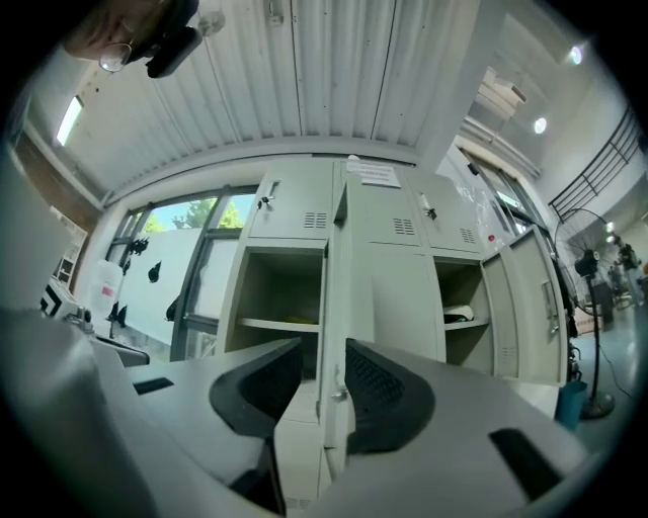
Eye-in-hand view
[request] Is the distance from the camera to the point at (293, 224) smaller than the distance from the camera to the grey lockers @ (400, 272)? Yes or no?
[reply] no
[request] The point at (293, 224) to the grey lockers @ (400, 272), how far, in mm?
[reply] 351 mm
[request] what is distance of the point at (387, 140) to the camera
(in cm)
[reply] 134.2 cm
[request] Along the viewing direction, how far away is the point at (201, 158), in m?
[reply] 1.299 m
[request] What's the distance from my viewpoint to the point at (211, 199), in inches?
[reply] 62.1 in
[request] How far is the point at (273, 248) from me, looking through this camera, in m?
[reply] 0.441 m
